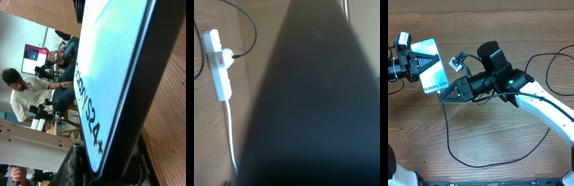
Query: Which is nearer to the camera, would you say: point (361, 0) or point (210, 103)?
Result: point (210, 103)
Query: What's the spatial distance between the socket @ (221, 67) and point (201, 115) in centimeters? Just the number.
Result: 16.0
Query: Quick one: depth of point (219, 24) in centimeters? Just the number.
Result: 80.1
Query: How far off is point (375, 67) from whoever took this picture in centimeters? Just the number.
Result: 101.6
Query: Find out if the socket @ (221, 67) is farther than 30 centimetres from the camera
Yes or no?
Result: Yes.
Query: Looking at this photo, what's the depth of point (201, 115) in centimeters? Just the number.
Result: 61.9
